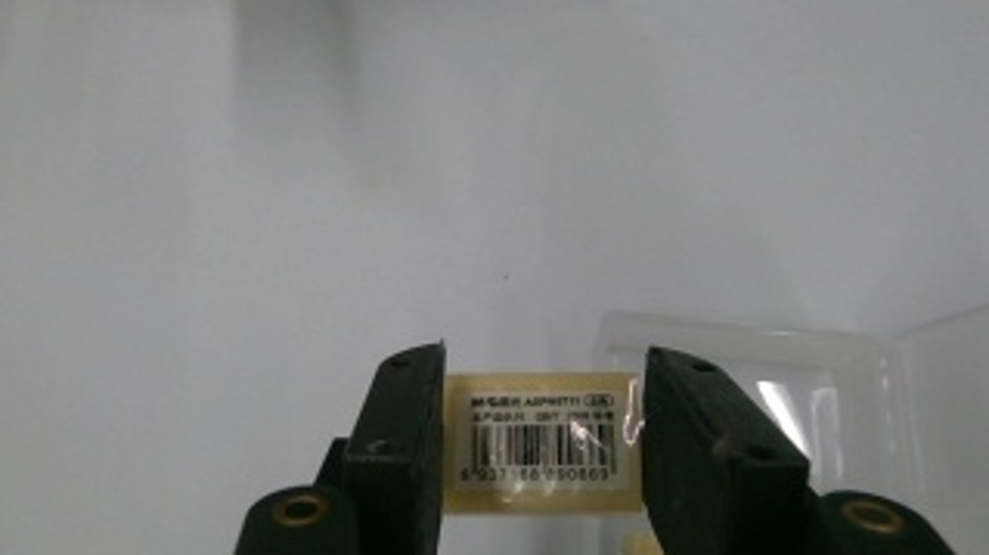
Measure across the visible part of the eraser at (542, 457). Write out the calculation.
Real size: about 1.8 cm
Edges: (542, 373), (542, 513)
Size in pixels = 513 - 373 = 140 px
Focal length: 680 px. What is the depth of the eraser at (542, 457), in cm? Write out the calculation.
Distance from the camera = focal length * real size / size in pixels = 680 * 1.8 / 140 = 8.7 cm
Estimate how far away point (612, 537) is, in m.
0.171
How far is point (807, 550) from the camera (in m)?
0.066
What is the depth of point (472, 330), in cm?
19.2
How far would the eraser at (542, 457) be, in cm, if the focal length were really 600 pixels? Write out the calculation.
Distance from the camera = focal length * real size / size in pixels = 600 * 1.8 / 140 = 7.7 cm
